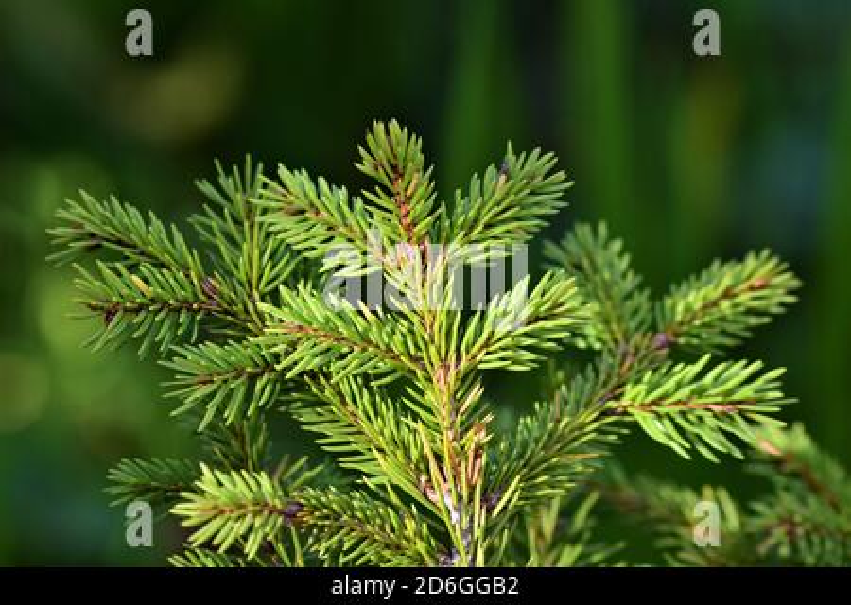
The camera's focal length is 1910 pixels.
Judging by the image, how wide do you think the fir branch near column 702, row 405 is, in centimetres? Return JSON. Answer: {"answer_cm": 2.4}
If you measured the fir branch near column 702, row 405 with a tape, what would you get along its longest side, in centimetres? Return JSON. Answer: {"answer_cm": 4.4}
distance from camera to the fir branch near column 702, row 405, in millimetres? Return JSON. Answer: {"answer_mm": 470}
